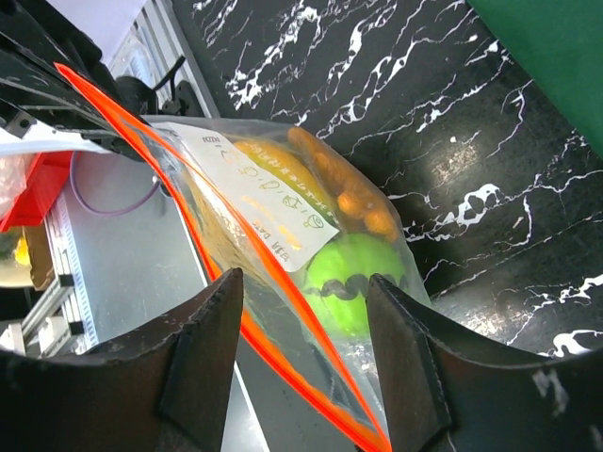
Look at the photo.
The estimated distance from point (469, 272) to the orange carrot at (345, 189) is five inches.
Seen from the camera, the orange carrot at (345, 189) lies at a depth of eleven inches.
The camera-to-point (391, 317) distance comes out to four inches.
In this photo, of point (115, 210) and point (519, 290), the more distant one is point (115, 210).
